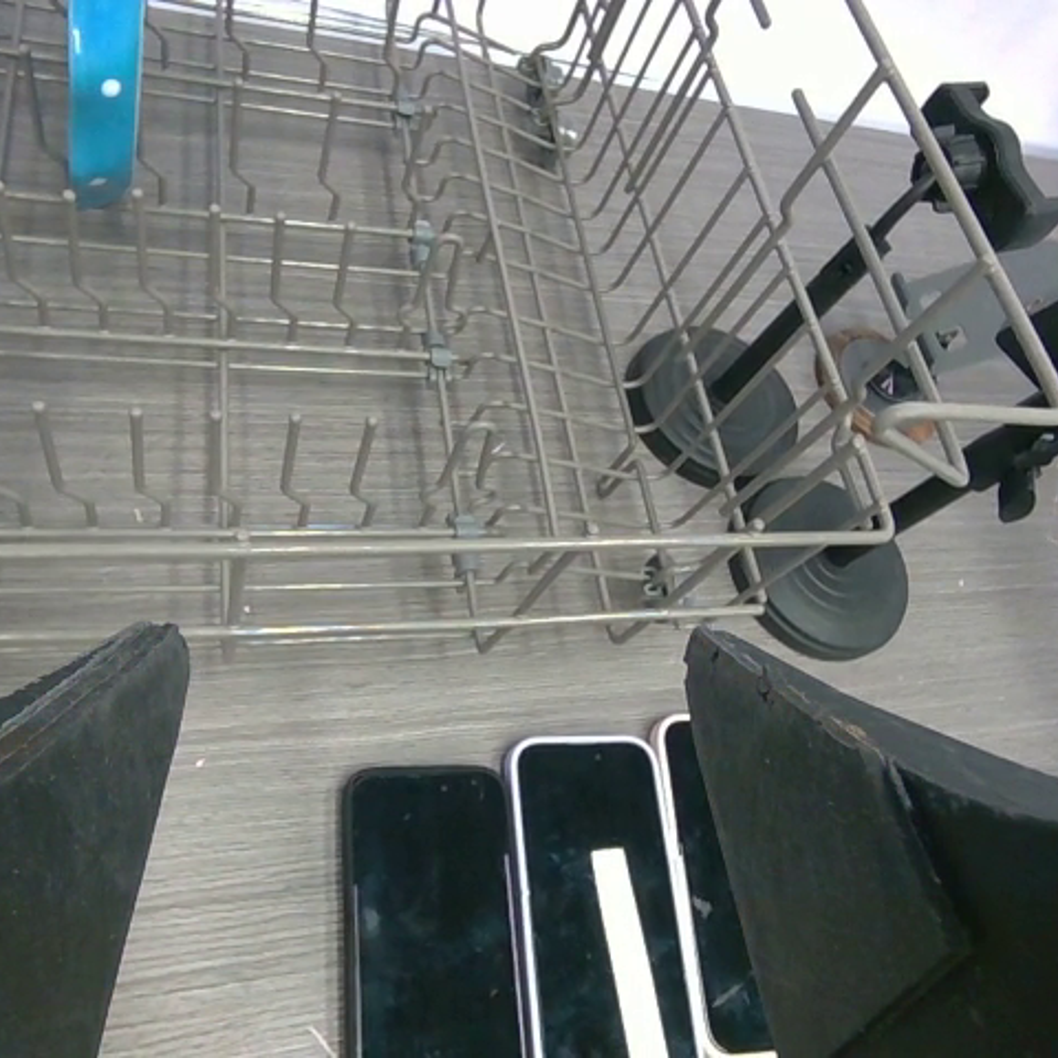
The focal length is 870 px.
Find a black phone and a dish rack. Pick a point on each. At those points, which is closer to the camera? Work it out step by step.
Black phone: pixel (430, 948), depth: about 35.2 cm
Dish rack: pixel (307, 397), depth: about 45.4 cm
Comparison: 35.2 < 45.4
Closer: black phone
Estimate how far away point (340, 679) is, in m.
0.398
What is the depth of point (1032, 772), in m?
0.083
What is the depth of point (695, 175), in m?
0.624
